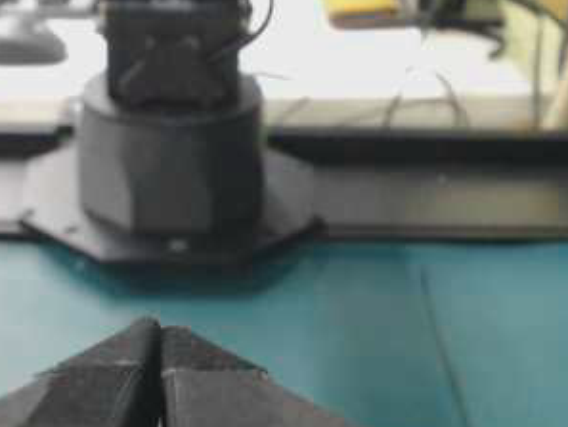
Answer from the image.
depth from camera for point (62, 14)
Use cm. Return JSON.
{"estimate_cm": 119.8}
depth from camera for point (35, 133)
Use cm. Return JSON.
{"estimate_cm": 89.0}
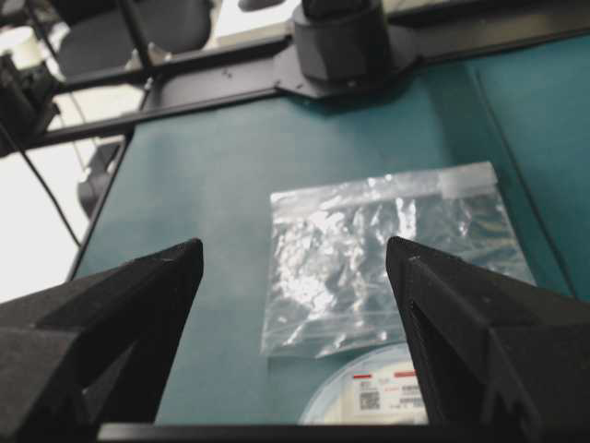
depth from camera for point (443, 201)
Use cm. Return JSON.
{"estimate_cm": 56.6}
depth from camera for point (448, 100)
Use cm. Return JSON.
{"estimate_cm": 69.5}
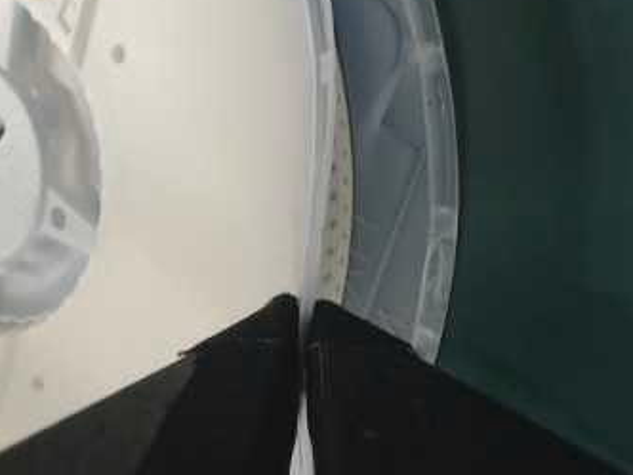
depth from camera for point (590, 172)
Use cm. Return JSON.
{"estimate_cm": 15.1}
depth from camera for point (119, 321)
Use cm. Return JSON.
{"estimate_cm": 19.6}
